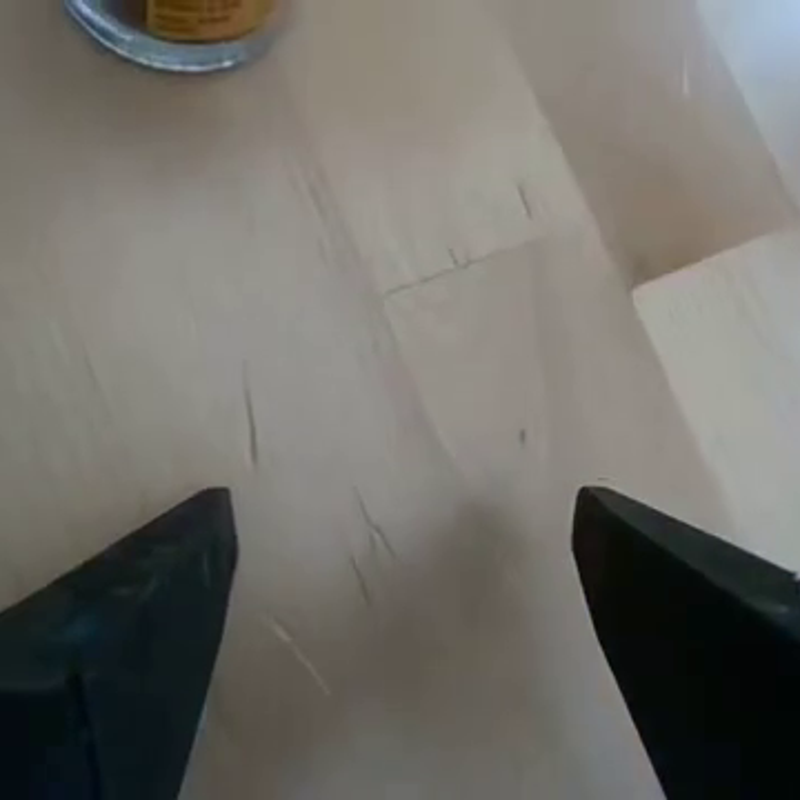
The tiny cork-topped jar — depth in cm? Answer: roughly 12.2 centimeters
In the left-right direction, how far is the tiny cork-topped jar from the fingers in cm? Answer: left by 4.0 centimeters
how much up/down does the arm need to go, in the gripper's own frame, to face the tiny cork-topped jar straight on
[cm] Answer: up by 7.1 centimeters
